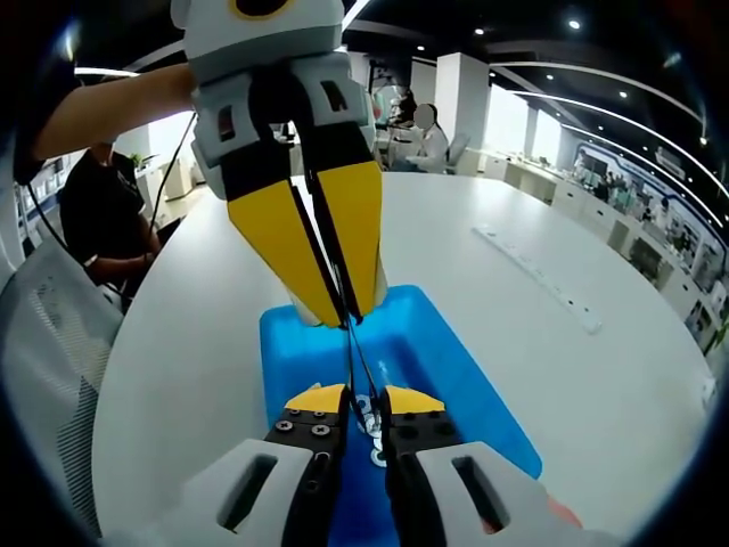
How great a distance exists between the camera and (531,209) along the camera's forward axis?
627mm

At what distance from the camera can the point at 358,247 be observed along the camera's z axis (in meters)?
0.072

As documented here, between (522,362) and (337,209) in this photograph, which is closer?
(337,209)

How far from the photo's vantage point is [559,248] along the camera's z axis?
0.402 metres

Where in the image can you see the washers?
[378, 454]

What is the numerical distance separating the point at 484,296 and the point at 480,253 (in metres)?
0.111

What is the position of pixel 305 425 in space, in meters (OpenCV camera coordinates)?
(-0.021, 0.052, 0.073)

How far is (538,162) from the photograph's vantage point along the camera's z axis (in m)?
3.702

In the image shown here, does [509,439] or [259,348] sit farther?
[259,348]

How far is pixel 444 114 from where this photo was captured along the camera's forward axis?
3252 mm

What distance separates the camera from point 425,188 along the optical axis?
63.9 centimetres

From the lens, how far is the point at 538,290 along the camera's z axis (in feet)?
0.919

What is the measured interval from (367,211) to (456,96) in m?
4.318

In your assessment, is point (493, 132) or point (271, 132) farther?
point (493, 132)

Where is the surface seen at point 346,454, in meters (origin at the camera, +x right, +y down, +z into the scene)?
(-0.012, 0.113, 0.125)

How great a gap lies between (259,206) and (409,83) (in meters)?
1.908

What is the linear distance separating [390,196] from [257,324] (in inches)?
17.27

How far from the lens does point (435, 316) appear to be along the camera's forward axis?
0.165 metres
